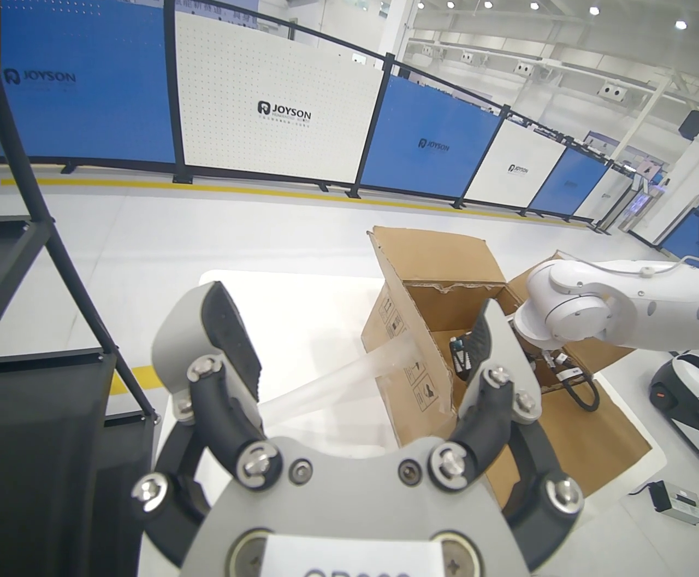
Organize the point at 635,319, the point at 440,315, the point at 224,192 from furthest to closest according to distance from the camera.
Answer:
the point at 224,192 → the point at 440,315 → the point at 635,319

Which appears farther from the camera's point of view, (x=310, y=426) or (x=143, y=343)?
(x=143, y=343)

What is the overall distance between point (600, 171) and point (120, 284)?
561.9 cm

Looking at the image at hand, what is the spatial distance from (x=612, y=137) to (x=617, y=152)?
1.767ft

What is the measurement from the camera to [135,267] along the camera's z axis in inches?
50.73

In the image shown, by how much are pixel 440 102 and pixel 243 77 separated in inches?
66.01

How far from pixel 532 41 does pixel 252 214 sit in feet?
19.388

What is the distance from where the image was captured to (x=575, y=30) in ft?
13.152

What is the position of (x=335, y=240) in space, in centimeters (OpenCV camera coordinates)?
(-14.6, -37.2, 198.2)

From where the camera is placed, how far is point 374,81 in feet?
6.659

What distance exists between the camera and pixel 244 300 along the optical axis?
21.43 inches

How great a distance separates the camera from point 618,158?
4.701 metres

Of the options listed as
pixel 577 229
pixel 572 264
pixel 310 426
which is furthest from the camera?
pixel 577 229

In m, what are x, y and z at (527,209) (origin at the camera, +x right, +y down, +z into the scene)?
(2.484, -1.152, 3.704)

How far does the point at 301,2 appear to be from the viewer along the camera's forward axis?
2.195 m

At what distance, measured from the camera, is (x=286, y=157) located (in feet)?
7.205

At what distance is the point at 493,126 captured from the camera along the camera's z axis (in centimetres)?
262.8

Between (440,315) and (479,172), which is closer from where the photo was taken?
(440,315)

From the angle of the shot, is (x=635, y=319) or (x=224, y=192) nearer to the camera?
(x=635, y=319)

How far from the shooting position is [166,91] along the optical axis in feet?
5.263

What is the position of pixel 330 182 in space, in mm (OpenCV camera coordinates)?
(-235, -1026, 2503)

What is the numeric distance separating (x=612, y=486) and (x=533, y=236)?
3.386m

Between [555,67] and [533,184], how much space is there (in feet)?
9.998
